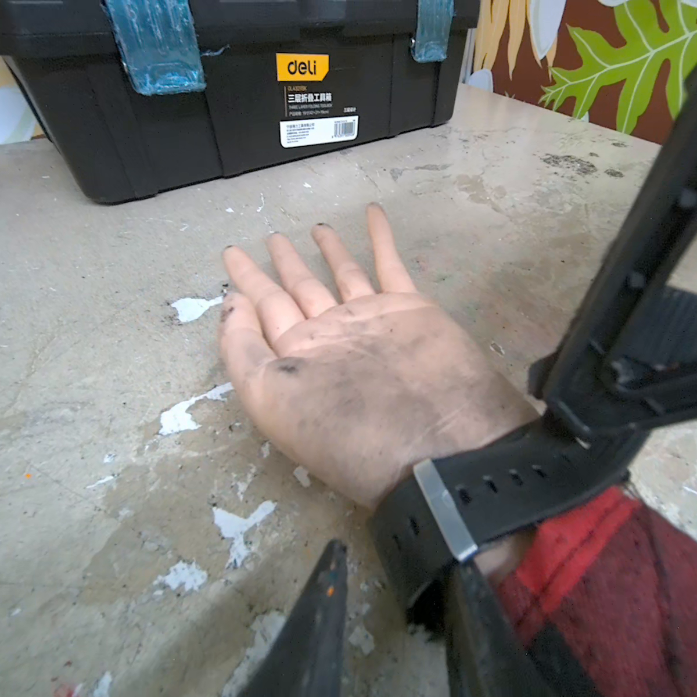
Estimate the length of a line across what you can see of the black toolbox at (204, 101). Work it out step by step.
True span ≈ 38.6 cm
Edges: (28, 101), (453, 101)
Span in the image = 453 - 28 = 425 px
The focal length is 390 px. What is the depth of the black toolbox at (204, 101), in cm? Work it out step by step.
Depth = focal length × true span / span in the image = 390 × 38.6 / 425 = 35.4 cm
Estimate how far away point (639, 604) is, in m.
0.08
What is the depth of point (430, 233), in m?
0.29
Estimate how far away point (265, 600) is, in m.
0.13
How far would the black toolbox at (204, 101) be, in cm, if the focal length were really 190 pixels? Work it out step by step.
Depth = focal length × true span / span in the image = 190 × 38.6 / 425 = 17.3 cm
